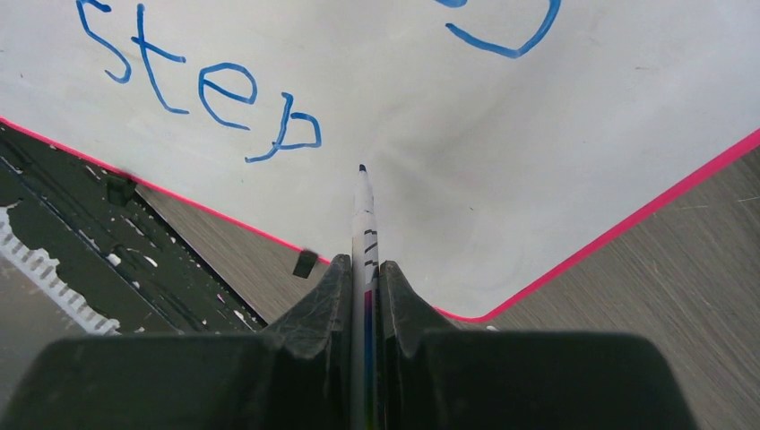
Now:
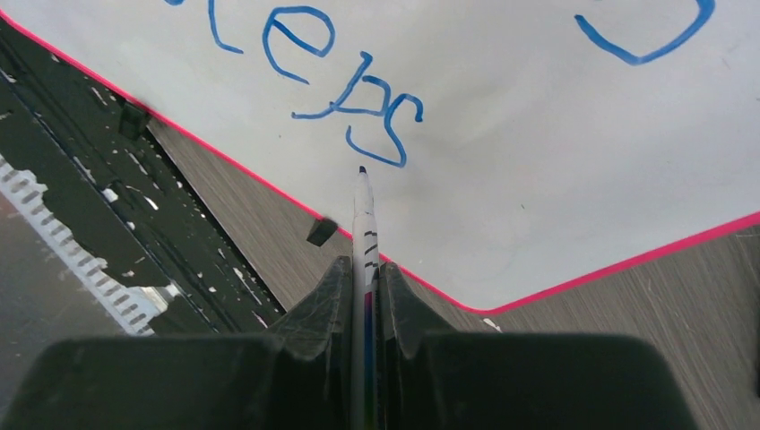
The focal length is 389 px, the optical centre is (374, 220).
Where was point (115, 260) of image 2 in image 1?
[126, 319]
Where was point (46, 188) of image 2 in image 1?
[58, 262]
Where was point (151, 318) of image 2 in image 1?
hidden
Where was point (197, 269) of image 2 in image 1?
[201, 316]
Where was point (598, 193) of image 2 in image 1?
[531, 183]
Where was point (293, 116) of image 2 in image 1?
[246, 160]
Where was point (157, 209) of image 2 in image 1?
[156, 265]
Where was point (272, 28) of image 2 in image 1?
[205, 87]
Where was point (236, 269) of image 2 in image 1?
[236, 311]
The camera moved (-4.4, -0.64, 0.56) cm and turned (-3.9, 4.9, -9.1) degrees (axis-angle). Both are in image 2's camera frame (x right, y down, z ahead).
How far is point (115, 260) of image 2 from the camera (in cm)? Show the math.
Match in image 1: (126, 319)
Lens distortion: small
Without the rotation = (126, 319) rotated by (3.9, -4.9, 9.1) degrees = (68, 252)
Parallax in x = 68 − 115 = -47 px
Pixels from centre = 68 − 374 = -306 px
Depth = (focal length × move right − pixels from centre × move ahead) / parallax = (389 × (-4.4) − (-306) × 0.56) / (-47) = (-1711.6 − (-171.36)) / (-47) = -1540.24 / (-47) = 32.8 cm
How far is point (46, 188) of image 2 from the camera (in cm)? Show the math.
Match in image 1: (58, 262)
Lens distortion: small
Without the rotation = (58, 262) rotated by (3.9, -4.9, 9.1) degrees = (-2, 181)
Parallax in x = -2 − 46 = -48 px
Pixels from centre = -2 − 374 = -376 px
Depth = (focal length × move right − pixels from centre × move ahead) / parallax = (389 × (-4.4) − (-376) × 0.56) / (-48) = (-1711.6 − (-210.56)) / (-48) = -1501.04 / (-48) = 31.3 cm
